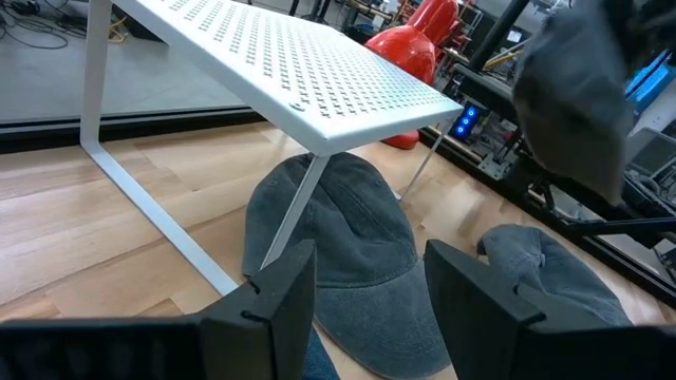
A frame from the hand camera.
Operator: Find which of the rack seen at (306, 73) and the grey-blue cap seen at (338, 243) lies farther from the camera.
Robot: The grey-blue cap.
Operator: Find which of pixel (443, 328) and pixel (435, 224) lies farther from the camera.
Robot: Pixel (435, 224).
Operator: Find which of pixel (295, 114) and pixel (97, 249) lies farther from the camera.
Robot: Pixel (97, 249).
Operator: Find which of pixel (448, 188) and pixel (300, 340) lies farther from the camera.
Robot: Pixel (448, 188).
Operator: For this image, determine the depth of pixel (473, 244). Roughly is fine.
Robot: Around 18 inches.
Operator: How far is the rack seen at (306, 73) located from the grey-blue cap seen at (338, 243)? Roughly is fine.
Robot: Around 5 inches.
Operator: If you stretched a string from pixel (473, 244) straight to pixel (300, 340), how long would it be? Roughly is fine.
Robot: Around 16 inches.
